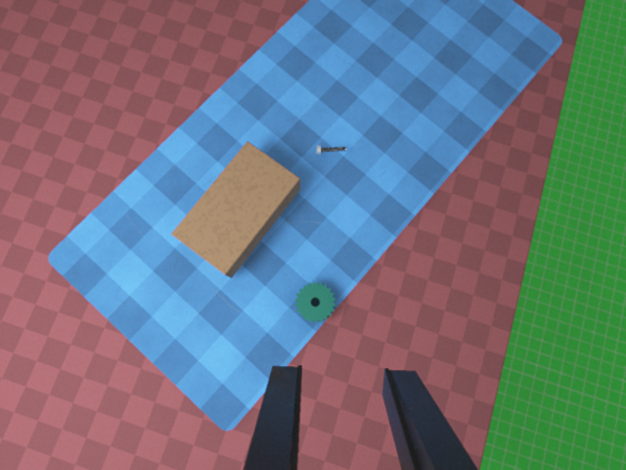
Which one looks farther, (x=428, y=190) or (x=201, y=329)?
(x=428, y=190)

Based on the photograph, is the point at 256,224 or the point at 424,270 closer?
the point at 256,224

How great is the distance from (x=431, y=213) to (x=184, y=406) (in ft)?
0.96

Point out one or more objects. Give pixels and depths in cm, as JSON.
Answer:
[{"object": "gear", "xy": [322, 298], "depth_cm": 37.3}, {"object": "bolt", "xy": [329, 149], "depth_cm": 40.8}, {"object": "box", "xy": [238, 210], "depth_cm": 36.5}]

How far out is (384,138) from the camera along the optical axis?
0.42 meters

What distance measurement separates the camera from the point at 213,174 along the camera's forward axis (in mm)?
407

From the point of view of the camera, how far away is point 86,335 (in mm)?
376

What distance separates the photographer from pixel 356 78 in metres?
0.43

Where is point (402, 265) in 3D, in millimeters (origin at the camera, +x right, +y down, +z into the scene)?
(86, 30, 396)

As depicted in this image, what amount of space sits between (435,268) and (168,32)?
0.37m

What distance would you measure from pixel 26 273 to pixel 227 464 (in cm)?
25.5

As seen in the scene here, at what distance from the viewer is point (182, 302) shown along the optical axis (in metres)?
0.38

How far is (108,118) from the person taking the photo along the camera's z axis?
0.42m

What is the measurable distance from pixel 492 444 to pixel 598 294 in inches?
20.36

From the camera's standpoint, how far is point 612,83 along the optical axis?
1.29 m

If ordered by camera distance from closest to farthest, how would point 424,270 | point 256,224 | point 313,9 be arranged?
point 256,224
point 424,270
point 313,9

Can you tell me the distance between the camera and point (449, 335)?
38.5 centimetres

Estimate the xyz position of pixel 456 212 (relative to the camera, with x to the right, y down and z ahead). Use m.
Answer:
(0.143, -0.022, 0.408)
